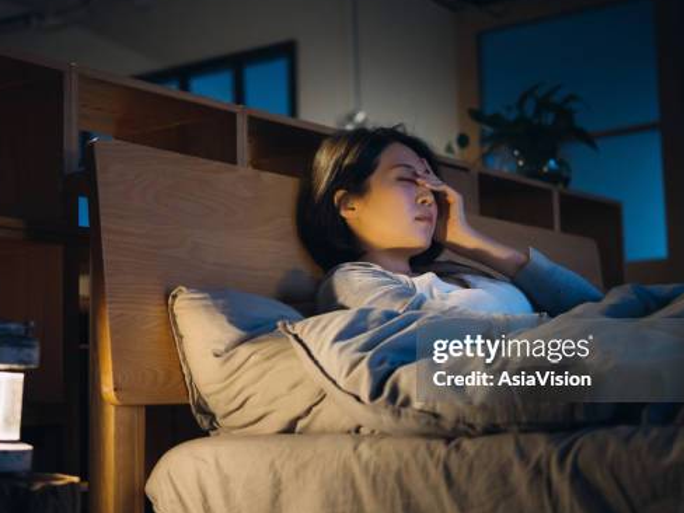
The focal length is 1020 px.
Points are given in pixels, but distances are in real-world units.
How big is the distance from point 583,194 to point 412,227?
67.3 inches

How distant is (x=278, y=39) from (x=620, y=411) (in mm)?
4687

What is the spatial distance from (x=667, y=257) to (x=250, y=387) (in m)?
3.11

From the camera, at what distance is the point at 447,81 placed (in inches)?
198

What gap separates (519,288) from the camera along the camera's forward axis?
85.7 inches

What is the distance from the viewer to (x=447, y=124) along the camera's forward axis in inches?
197

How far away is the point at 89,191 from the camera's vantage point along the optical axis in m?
1.68

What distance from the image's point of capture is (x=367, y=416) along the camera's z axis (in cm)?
128

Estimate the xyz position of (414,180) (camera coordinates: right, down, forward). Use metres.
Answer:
(0.15, -0.15, 2.07)

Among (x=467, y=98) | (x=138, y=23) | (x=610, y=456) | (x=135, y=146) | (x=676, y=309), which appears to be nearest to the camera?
(x=610, y=456)

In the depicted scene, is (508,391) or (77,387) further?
(77,387)

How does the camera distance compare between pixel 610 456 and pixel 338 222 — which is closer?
pixel 610 456

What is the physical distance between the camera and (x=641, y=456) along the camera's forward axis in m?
1.02

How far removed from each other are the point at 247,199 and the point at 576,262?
1458 millimetres

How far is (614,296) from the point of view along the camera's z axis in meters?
1.51

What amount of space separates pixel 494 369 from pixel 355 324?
258mm

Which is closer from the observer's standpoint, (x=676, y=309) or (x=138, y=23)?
(x=676, y=309)

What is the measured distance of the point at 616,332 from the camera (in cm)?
117

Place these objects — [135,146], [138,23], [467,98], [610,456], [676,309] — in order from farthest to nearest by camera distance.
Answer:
[138,23] → [467,98] → [135,146] → [676,309] → [610,456]

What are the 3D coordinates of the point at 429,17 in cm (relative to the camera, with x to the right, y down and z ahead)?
(43, -118, 506)

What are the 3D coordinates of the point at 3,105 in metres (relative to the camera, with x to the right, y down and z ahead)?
(-0.65, -0.29, 1.97)

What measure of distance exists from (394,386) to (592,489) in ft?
0.97

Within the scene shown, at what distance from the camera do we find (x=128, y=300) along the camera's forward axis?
1.64 m
